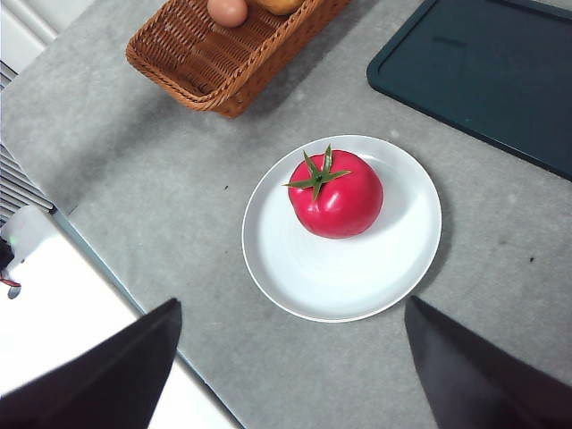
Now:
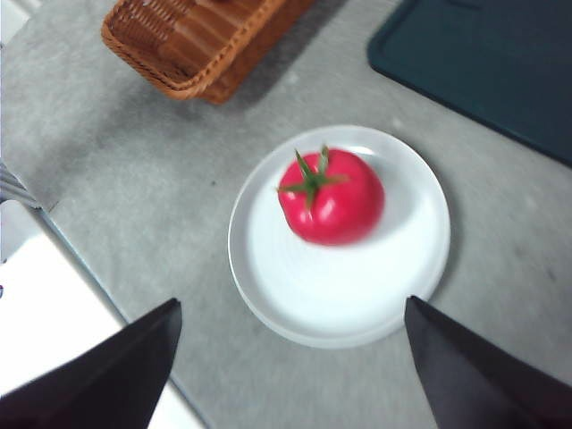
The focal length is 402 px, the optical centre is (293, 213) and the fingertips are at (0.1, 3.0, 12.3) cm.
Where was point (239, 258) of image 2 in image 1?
[251, 252]
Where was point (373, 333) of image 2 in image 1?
[375, 313]
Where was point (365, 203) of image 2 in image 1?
[366, 196]
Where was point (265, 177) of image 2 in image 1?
[275, 181]
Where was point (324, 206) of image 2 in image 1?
[330, 197]
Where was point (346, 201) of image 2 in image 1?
[350, 193]
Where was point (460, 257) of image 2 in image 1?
[451, 247]
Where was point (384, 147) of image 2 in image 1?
[383, 153]
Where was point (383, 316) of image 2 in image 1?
[384, 297]
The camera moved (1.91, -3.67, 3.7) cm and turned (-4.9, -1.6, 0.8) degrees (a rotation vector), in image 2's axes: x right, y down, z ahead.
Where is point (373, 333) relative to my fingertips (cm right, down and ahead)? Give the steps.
In image 1: (375, 313)
Lens distortion: small
Without the rotation = (375, 313) rotated by (4.9, 1.6, -0.8) degrees = (386, 276)
Disparity in y = 276 - 333 = -57 px
Pixels from centre = 276 - 213 = 63 px
Depth = (focal length * move down - pixels from centre * move ahead) / disparity = (402 * (-3.67) - 63 * 3.7) / (-57) = (-1475.34 - 233.1) / (-57) = -1708.44 / (-57) = 30.0 cm
Right of the camera = (x - centre x) * depth / focal length = (373 - 293) * 30.0 / 402 = 6.0 cm
Down from the camera = (y - centre y) * depth / focal length = (333 - 213) * 30.0 / 402 = 9.0 cm
Offset = (right, down, depth) - fingertips = (6.0, 9.0, 30.0) - (0.1, 3.0, 12.3) = (5.9, 6.0, 17.7) cm
Would closing now pinch that exact spot? no
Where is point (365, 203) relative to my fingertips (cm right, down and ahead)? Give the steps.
In image 1: (366, 196)
Lens distortion: small
Without the rotation = (366, 196) rotated by (4.9, 1.6, -0.8) degrees = (378, 160)
Disparity in y = 160 - 203 = -43 px
Pixels from centre = 160 - 213 = -53 px
Depth = (focal length * move down - pixels from centre * move ahead) / disparity = (402 * (-3.67) - (-53) * 3.7) / (-43) = (-1475.34 - (-196.1)) / (-43) = -1279.24 / (-43) = 29.7 cm
Right of the camera = (x - centre x) * depth / focal length = (365 - 293) * 29.7 / 402 = 5.3 cm
Down from the camera = (y - centre y) * depth / focal length = (203 - 213) * 29.7 / 402 = -0.7 cm
Offset = (right, down, depth) - fingertips = (5.3, -0.7, 29.7) - (0.1, 3.0, 12.3) = (5.2, -3.7, 17.4) cm
Would closing now pinch that exact spot? no
